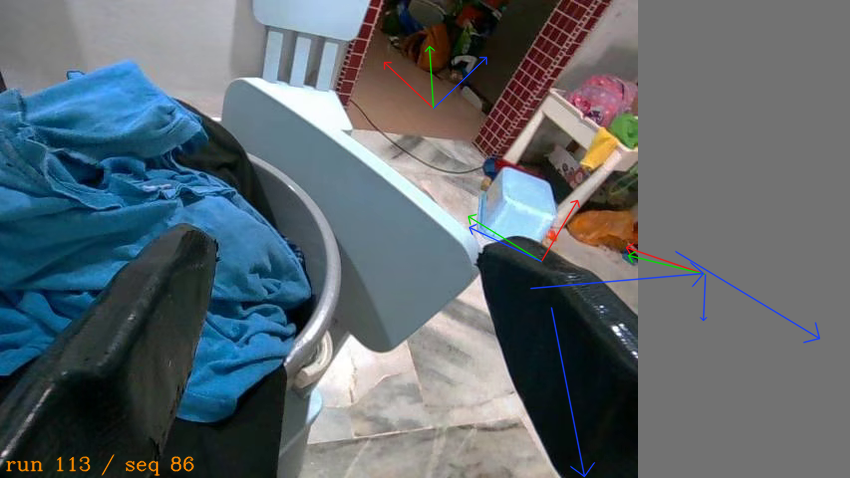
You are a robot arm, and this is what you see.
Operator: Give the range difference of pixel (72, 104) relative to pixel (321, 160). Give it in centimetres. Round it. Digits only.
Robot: -17
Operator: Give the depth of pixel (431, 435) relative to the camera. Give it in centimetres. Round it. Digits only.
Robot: 94
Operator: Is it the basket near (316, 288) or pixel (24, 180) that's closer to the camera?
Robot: pixel (24, 180)
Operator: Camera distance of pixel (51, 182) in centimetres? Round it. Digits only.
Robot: 24
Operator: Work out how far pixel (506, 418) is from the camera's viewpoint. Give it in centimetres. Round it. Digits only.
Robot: 102
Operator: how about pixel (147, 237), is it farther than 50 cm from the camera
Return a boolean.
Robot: false
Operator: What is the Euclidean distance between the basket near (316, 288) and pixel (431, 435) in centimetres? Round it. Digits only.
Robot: 75
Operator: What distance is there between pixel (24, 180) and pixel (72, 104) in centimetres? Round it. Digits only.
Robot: 8
